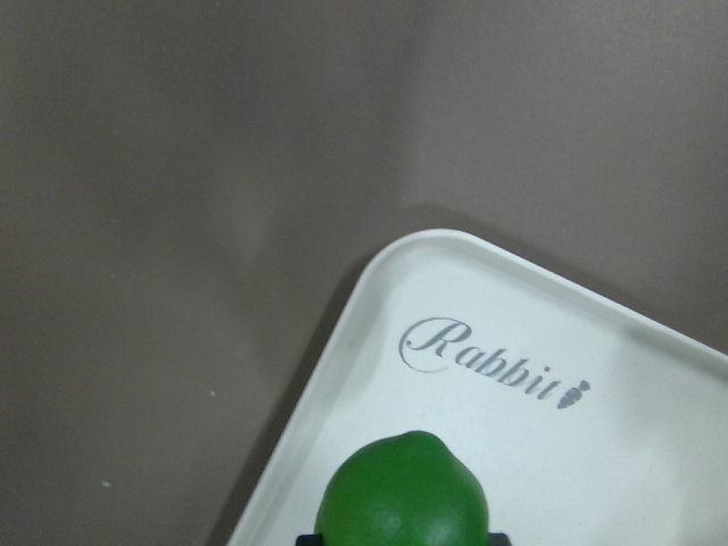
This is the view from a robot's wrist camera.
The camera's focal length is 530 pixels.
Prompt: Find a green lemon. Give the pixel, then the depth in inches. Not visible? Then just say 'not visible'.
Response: (404, 495), 5.7 inches

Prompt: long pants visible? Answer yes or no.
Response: No.

